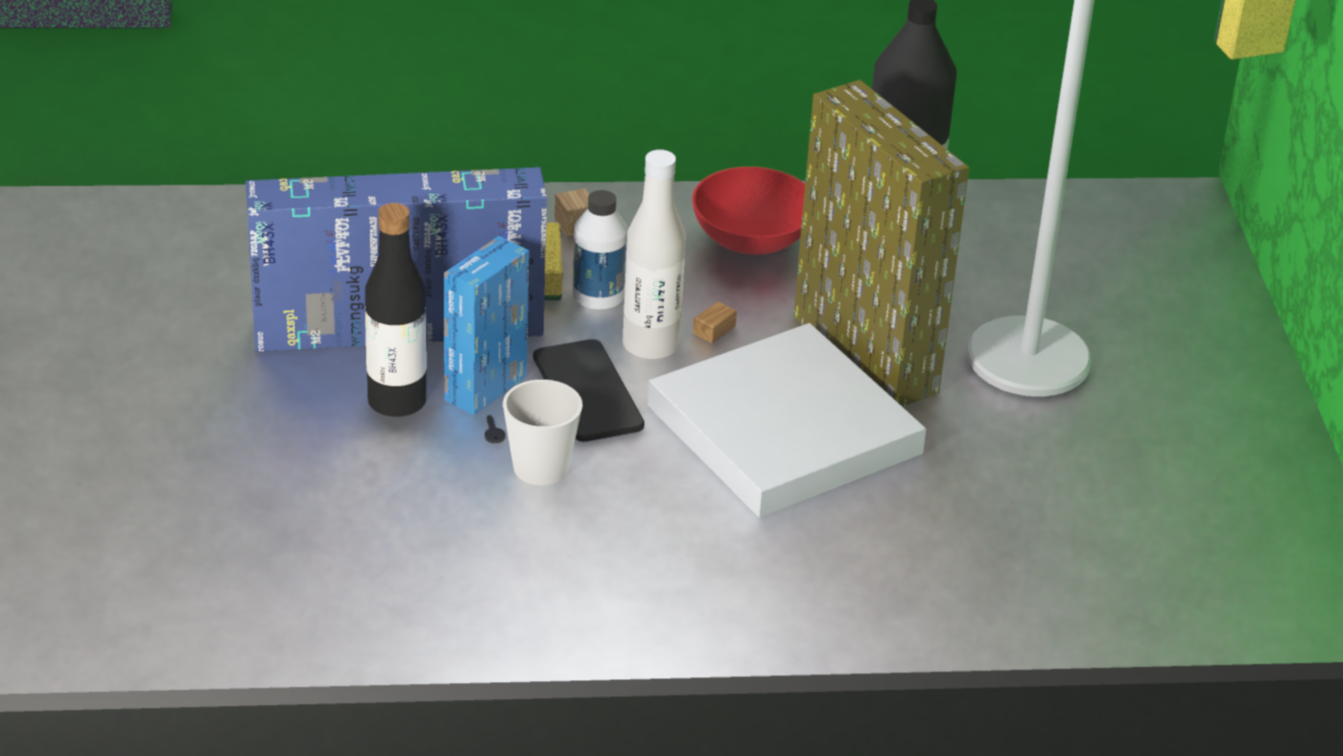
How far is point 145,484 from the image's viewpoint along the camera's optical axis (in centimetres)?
274.3

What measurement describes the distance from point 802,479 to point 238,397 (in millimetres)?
585

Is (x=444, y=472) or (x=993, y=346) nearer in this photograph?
(x=444, y=472)

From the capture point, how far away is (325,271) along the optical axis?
287.0 centimetres

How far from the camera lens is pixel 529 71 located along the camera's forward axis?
474.8 centimetres

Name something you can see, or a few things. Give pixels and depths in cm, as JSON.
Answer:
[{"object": "bottle", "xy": [600, 253], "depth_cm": 296.2}, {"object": "phone", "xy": [593, 388], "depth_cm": 288.3}]

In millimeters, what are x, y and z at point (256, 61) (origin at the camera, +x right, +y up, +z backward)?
(-700, 533, -4732)

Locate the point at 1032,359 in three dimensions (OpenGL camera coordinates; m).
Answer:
(0.379, 0.020, -2.948)

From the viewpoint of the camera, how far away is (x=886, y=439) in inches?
110.12

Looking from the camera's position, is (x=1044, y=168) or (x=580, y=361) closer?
(x=580, y=361)

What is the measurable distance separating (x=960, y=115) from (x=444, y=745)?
2.612 m

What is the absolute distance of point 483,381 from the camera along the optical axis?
9.311ft

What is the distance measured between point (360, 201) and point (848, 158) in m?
0.494

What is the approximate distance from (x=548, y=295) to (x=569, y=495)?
32.6 centimetres

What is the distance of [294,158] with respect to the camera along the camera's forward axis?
14.779 ft

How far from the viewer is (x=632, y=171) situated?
4.521m

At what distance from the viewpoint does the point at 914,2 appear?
9.629 feet
